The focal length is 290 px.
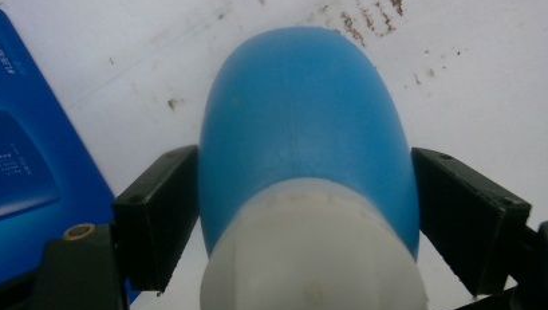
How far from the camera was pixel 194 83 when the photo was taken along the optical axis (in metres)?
0.224

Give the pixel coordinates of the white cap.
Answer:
(312,255)

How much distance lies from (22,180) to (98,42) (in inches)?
4.51

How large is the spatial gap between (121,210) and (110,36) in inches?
8.18

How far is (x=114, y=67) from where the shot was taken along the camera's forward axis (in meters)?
0.227

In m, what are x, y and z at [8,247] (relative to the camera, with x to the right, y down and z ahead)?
(-0.145, 0.050, 0.158)

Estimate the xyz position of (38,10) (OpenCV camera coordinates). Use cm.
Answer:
(-18.3, -11.2, 22.4)

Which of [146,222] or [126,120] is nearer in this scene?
[146,222]

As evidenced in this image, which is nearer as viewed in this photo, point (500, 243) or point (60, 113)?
point (500, 243)

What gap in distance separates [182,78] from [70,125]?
0.102 metres

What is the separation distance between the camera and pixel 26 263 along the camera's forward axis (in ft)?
0.536

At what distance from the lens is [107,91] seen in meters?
0.231

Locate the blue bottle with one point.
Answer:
[306,128]

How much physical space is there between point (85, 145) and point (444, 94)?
28.4 centimetres

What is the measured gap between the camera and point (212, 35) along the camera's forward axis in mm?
216

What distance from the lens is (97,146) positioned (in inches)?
9.45

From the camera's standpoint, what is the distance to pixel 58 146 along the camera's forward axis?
21.5cm

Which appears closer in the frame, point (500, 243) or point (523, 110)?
point (500, 243)

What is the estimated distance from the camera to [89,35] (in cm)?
22.4
